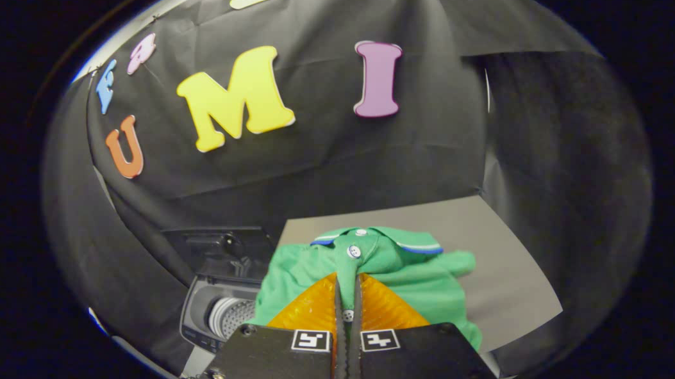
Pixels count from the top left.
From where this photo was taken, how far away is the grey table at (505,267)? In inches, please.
Approx. 6.6 inches.

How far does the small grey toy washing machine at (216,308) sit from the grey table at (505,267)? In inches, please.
Approx. 27.4 inches.

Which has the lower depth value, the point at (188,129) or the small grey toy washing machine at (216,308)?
The small grey toy washing machine at (216,308).

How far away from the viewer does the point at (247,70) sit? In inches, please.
Approx. 18.2 inches.

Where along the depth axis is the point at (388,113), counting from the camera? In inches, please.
Approx. 22.4 inches.

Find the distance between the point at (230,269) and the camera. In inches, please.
Approx. 17.7 inches.

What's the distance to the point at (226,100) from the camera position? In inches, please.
Approx. 19.8 inches.

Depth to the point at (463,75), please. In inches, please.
Approx. 17.6 inches.

